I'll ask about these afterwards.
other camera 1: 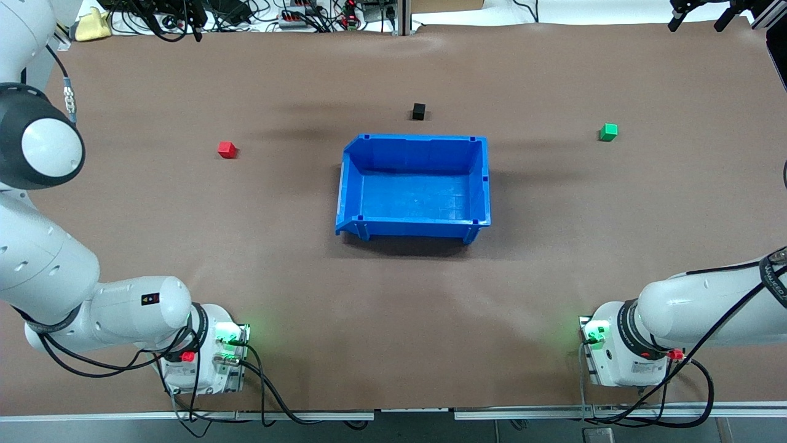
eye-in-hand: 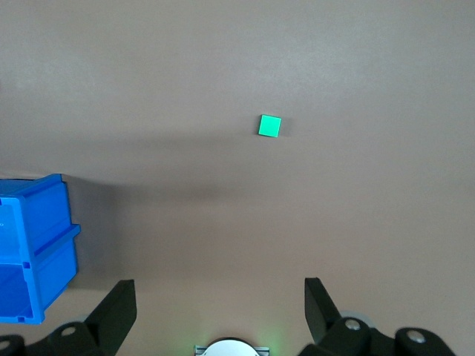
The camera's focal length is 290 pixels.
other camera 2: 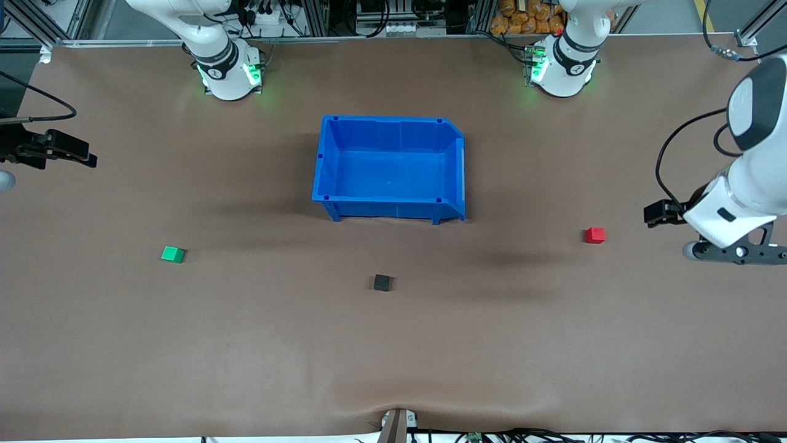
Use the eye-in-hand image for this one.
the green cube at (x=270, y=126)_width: 3.9 cm.
